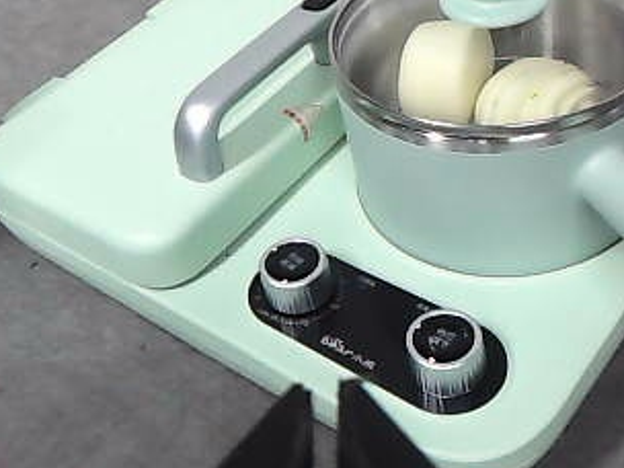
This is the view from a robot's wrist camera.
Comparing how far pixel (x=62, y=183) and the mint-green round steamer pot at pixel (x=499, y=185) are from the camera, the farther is pixel (x=62, y=183).
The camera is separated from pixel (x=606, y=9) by 448 mm.
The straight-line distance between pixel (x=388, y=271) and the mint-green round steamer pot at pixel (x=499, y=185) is 82 mm.
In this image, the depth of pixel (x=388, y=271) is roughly 452 mm.
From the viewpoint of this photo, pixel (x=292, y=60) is 503 mm away.
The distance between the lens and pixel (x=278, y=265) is 439 mm.
